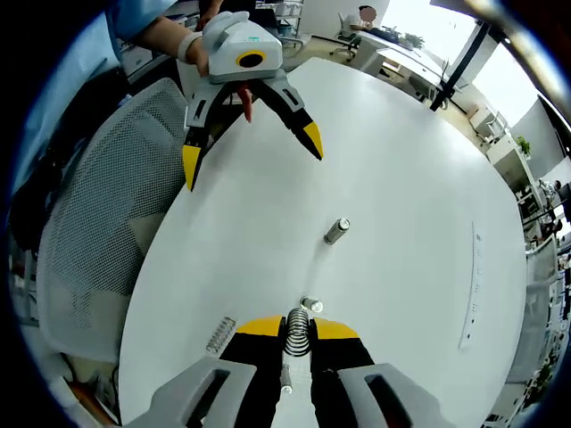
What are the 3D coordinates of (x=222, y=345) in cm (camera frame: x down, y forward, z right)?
(14.7, 18.9, -8.6)

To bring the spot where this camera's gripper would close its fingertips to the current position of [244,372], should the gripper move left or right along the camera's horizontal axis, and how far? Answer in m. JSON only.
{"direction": "left", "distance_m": 0.020}

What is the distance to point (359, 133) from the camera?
336 mm

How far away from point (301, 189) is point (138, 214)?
26.6 centimetres

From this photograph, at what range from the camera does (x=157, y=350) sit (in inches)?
6.64

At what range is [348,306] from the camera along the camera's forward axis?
224 millimetres

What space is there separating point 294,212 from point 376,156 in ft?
0.661

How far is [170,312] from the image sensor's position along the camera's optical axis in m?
0.193

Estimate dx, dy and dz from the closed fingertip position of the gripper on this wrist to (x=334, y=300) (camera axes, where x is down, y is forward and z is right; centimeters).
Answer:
(3.2, 10.0, 4.9)

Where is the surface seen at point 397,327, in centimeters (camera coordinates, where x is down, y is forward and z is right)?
(14.9, 21.8, 15.4)

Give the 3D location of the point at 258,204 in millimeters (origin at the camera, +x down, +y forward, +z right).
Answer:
(-30, 256, -47)

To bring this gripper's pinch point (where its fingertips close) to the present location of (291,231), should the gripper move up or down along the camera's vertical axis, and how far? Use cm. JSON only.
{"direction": "up", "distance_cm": 5.5}

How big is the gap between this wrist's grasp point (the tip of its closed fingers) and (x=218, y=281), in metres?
0.133

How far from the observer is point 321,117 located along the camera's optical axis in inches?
13.33

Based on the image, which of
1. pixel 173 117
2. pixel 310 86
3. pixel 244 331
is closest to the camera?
pixel 244 331

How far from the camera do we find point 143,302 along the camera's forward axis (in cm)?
18.9

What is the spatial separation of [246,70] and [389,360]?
0.409 metres

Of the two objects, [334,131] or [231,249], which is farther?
[334,131]

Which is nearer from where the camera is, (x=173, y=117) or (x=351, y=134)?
(x=173, y=117)

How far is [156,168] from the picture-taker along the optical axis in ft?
0.790

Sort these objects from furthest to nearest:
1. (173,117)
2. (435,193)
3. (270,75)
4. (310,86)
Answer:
(310,86)
(435,193)
(173,117)
(270,75)

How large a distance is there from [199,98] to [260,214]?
0.170 metres

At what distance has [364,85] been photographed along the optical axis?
433 mm

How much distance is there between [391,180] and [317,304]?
0.259 meters

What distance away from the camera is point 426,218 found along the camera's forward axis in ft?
0.942

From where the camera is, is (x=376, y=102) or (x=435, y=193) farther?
(x=376, y=102)

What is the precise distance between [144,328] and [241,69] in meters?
0.343
